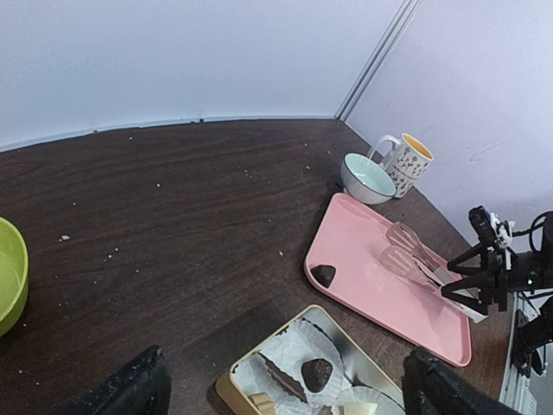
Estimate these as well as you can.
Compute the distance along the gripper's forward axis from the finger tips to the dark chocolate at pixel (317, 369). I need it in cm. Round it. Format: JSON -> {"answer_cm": 10}
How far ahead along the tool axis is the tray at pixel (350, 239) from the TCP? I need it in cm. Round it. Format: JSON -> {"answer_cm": 32}
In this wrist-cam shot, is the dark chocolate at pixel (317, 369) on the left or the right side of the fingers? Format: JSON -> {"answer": "right"}
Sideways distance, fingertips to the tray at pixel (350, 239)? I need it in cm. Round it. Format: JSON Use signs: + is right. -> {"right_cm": 10}
